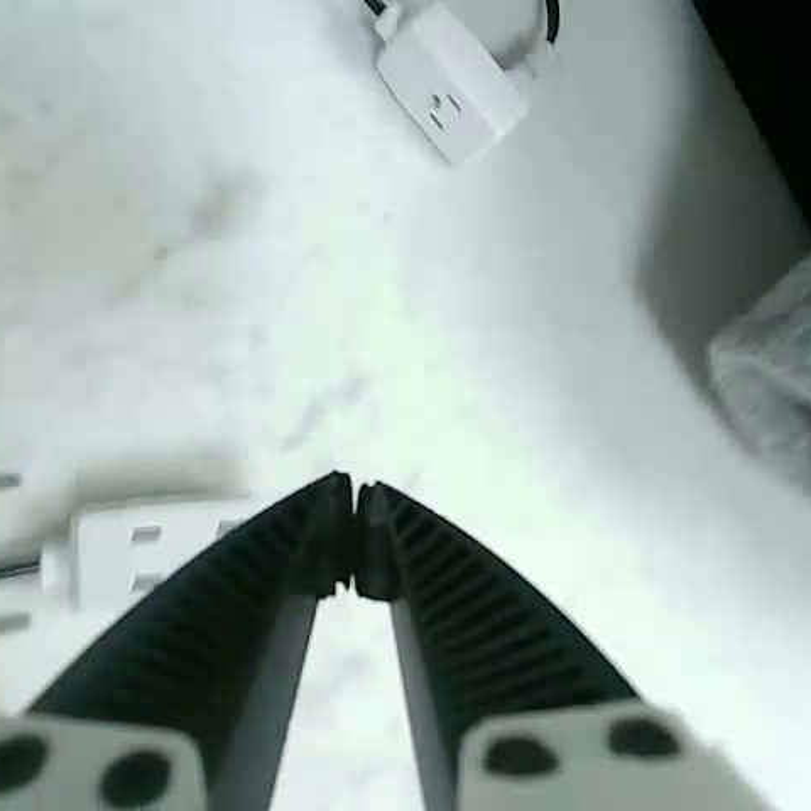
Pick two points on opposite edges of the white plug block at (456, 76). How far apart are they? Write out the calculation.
Actual size ≈ 3.6 cm
Edges: (411, 114), (488, 50)
Apparent size = √((488 - 411)² + (114 - 50)²) = 100 px
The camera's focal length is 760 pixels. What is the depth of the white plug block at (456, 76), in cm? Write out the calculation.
Depth = focal length · actual size / apparent size = 760 · 3.6 / 100 = 27.4 cm
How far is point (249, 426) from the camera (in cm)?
24.8
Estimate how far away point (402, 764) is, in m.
0.248
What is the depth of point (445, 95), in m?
0.283
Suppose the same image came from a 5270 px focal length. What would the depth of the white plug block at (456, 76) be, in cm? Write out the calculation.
Depth = focal length · actual size / apparent size = 5270 · 3.6 / 100 = 189.7 cm
